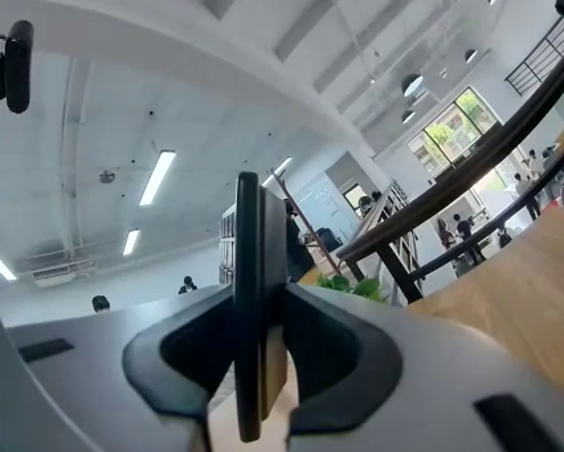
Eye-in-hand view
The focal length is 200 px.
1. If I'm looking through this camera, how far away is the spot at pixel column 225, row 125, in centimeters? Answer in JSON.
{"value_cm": 355.6}
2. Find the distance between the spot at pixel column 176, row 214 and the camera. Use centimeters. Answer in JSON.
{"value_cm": 567.5}
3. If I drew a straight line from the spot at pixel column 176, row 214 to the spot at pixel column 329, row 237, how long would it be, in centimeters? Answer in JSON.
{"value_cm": 467.7}
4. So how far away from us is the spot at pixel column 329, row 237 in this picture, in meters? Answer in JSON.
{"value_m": 5.993}
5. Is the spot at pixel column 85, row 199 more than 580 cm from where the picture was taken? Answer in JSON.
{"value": false}
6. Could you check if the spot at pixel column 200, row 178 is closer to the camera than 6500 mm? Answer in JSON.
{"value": true}
